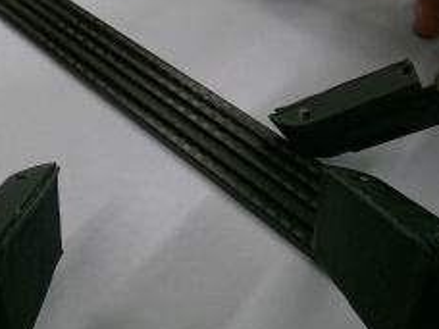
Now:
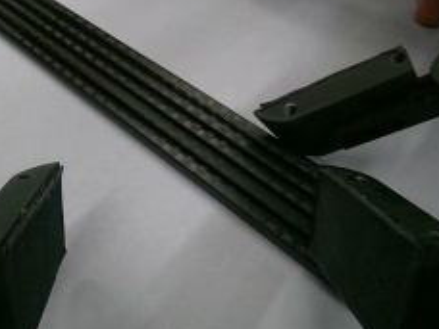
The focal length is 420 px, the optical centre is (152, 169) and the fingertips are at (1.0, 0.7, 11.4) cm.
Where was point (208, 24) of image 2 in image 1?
[221, 30]
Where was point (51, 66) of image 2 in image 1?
[73, 67]
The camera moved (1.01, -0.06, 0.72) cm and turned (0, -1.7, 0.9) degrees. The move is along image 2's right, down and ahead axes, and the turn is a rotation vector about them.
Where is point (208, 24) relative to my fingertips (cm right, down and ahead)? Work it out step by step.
Same point in image 1: (221, 30)
Lens distortion: small
With the camera's turn undone = (221, 30) rotated by (0, 1.7, -0.9) degrees = (232, 28)
Parallax in x = 232 - 208 = 24 px
Pixels from centre = 232 - 152 = 80 px
Depth = (focal length · move right - pixels from centre · move ahead) / parallax = (420 · 1.01 - 80 · 0.72) / 24 = (424.2 - 57.6) / 24 = 366.6 / 24 = 15.3 cm
Right of the camera = (x - centre x) · depth / focal length = (208 - 152) · 15.3 / 420 = 2.0 cm
Down from the camera = (y - centre y) · depth / focal length = (24 - 169) · 15.3 / 420 = -5.3 cm
From the fingertips = (right, down, depth) - fingertips = (2.0, -5.3, 15.3) - (1.0, 0.7, 11.4) = (1.0, -6.0, 3.9) cm
Between the fingers? no
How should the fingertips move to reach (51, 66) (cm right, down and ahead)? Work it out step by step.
Same point in image 1: (73, 67)
Lens distortion: small
With the camera's turn undone = (73, 67) rotated by (0, 1.7, -0.9) degrees = (84, 69)
Parallax in x = 84 - 51 = 33 px
Pixels from centre = 84 - 152 = -68 px
Depth = (focal length · move right - pixels from centre · move ahead) / parallax = (420 · 1.01 - (-68) · 0.72) / 33 = (424.2 - (-48.96)) / 33 = 473.16 / 33 = 14.3 cm
Right of the camera = (x - centre x) · depth / focal length = (51 - 152) · 14.3 / 420 = -3.4 cm
Down from the camera = (y - centre y) · depth / focal length = (66 - 169) · 14.3 / 420 = -3.5 cm
From the fingertips = (right, down, depth) - fingertips = (-3.4, -3.5, 14.3) - (1.0, 0.7, 11.4) = (-4.4, -4.2, 2.9) cm
Between the fingers? no
